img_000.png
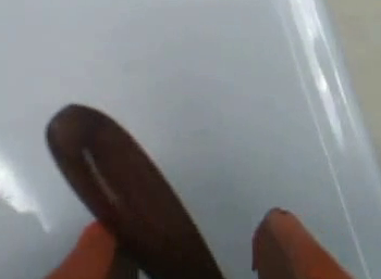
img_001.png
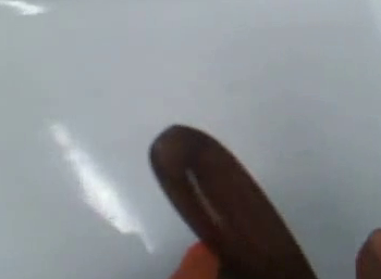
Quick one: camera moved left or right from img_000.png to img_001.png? left
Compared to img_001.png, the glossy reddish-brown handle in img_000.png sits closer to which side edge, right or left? left
